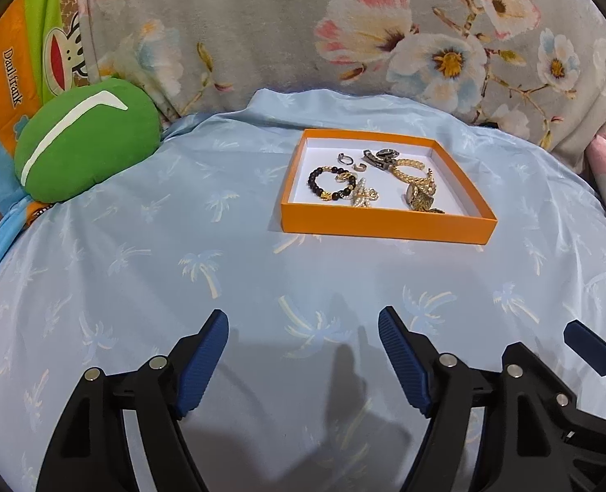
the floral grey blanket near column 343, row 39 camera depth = 33.4 centimetres
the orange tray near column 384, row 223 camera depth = 20.5 centimetres
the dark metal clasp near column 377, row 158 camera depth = 31.8 centimetres
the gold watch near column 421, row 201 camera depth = 24.2 centimetres
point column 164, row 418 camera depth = 4.8 centimetres
